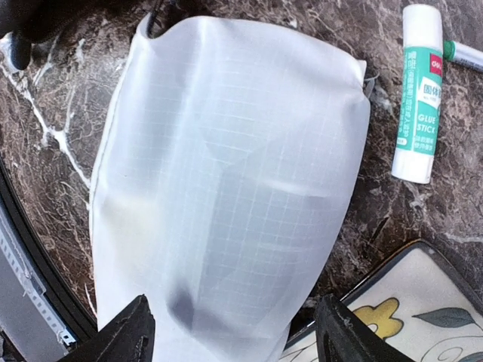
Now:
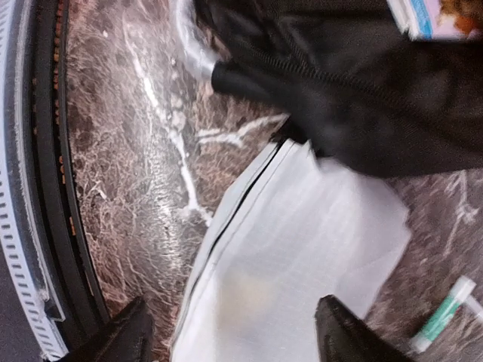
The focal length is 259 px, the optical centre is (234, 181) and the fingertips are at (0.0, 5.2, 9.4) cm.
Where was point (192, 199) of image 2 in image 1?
[43, 126]
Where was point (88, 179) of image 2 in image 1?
[9, 160]
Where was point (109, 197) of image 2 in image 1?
[18, 163]
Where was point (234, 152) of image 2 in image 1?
[49, 74]
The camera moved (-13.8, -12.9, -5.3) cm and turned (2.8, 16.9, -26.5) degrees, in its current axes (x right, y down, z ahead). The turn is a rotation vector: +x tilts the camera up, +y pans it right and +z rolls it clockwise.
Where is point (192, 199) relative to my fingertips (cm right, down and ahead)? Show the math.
In image 1: (43, 126)
Lens distortion: too large to triangulate
Estimated depth ≈ 18.1 cm
Right of the camera = (x − centre x) × depth ÷ focal length = (192 − 234) × 18.1 ÷ 259 = -2.9 cm
Down from the camera = (y − centre y) × depth ÷ focal length = (199 − 181) × 18.1 ÷ 259 = 1.3 cm
Offset = (right, down, depth) − fingertips = (-2.9, 1.3, 18.1) − (0.0, 5.2, 9.4) = (-2.9, -3.9, 8.7) cm
Would the fingertips close on that exact spot? no
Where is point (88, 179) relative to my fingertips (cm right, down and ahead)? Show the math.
In image 1: (9, 160)
Lens distortion: too large to triangulate
Estimated depth ≈ 18.4 cm
Right of the camera ≈ -11.6 cm
Down from the camera ≈ -0.2 cm
Offset = (right, down, depth) − fingertips = (-11.6, -0.2, 18.4) − (0.0, 5.2, 9.4) = (-11.6, -5.4, 9.0) cm
Would the fingertips close on that exact spot? no
